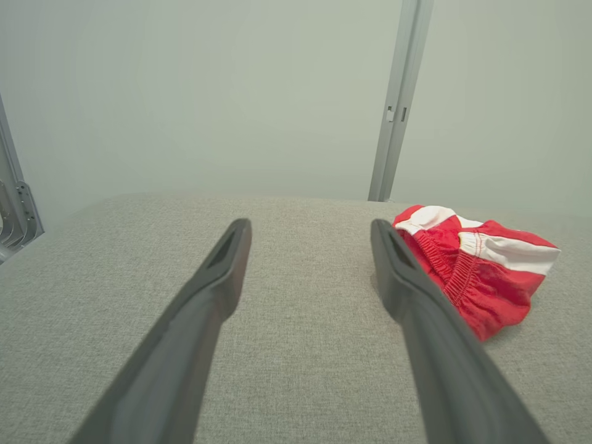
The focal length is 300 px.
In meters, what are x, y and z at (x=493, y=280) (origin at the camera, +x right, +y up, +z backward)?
(0.175, -0.052, -0.263)

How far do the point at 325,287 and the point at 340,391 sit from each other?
0.11 meters

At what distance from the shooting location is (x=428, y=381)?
64mm

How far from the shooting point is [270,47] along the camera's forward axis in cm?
69.2

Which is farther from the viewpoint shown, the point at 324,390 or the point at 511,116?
the point at 511,116

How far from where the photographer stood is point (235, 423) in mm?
209

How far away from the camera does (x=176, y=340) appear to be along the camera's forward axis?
0.06 metres

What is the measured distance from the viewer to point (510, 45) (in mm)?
690

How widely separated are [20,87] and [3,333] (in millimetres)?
773

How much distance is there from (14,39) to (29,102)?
0.15 metres

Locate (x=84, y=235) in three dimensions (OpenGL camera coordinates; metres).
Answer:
(-0.280, -0.018, -0.399)

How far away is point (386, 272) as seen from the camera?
8.8cm

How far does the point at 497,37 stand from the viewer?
26.90 inches

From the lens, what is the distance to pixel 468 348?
0.203 ft

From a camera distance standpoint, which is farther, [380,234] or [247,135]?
[247,135]

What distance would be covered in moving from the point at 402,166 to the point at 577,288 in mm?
551

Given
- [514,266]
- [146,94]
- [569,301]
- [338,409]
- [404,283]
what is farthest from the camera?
[146,94]

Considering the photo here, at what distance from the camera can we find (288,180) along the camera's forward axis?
846 mm

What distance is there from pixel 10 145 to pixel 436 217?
1055mm

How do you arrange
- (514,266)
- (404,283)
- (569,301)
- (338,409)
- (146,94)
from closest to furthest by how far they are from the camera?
1. (404,283)
2. (338,409)
3. (514,266)
4. (569,301)
5. (146,94)

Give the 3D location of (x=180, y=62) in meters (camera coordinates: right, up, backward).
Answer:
(-0.274, 0.381, -0.705)

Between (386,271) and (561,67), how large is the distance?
3.212ft

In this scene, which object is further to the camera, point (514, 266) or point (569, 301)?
point (569, 301)
